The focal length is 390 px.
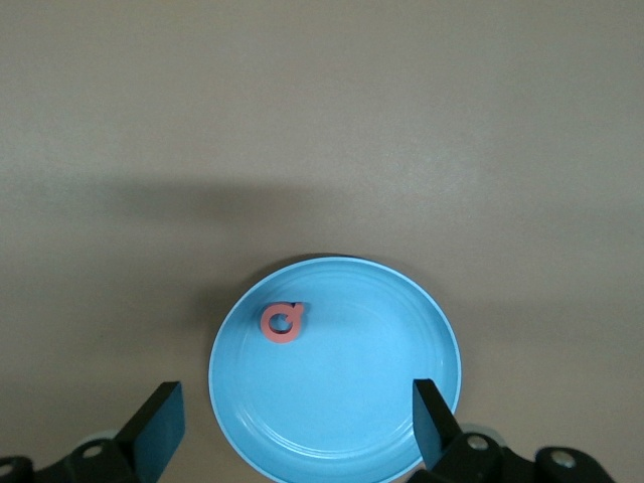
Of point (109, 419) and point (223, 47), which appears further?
point (109, 419)

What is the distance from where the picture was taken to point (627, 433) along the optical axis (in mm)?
341

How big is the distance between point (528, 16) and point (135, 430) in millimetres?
359

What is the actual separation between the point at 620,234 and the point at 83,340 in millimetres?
451

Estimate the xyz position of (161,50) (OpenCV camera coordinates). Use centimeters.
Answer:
(-12.2, -14.4, 29.0)

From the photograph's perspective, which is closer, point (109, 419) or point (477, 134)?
point (477, 134)

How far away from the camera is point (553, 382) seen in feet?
1.09

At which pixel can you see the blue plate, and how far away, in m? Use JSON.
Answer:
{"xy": [403, 333], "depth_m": 0.317}

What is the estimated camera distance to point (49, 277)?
0.31 metres

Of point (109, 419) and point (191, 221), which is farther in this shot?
point (109, 419)

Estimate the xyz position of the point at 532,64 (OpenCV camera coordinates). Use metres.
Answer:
(0.161, -0.138, 0.298)

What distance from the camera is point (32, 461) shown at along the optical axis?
33.1 cm

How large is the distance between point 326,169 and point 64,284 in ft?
0.75

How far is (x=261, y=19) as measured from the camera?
0.29 m

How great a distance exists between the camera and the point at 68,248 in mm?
307

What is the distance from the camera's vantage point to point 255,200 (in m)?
0.31

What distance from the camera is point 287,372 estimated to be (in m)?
0.32

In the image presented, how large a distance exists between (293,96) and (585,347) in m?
0.32
